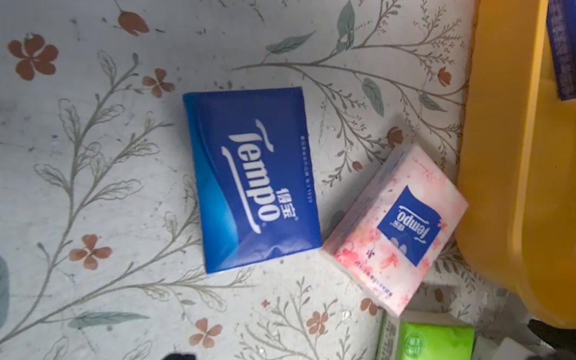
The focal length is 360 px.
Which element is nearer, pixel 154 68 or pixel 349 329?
pixel 154 68

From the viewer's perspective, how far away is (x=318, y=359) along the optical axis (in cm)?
21.0

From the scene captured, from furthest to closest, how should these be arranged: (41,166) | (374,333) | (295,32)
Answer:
1. (374,333)
2. (295,32)
3. (41,166)

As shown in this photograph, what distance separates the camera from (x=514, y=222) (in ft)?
0.525

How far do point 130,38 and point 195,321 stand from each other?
5.02 inches

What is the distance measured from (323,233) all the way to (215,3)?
0.124 meters

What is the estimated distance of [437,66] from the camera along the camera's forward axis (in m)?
0.219

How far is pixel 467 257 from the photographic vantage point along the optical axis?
21.2 cm

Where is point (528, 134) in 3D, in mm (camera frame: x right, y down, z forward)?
(118, -21, 159)

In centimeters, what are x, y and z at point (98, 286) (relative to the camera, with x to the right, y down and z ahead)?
(-8.0, 4.3, 18.3)

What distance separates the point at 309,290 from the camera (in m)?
0.207

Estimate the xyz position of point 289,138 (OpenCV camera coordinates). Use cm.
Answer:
(0.2, -1.8, 17.2)

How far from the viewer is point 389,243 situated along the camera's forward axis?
0.185 meters

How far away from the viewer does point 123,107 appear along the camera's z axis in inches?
7.15

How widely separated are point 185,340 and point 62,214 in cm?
7.6

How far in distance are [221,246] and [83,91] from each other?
87 mm

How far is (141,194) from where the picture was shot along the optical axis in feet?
0.609

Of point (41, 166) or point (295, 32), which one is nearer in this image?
point (41, 166)

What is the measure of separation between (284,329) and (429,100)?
0.505ft

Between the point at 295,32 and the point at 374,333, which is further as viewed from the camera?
the point at 374,333

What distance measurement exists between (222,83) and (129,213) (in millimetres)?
71

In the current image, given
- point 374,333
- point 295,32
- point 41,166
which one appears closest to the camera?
point 41,166

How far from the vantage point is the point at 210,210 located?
0.166m
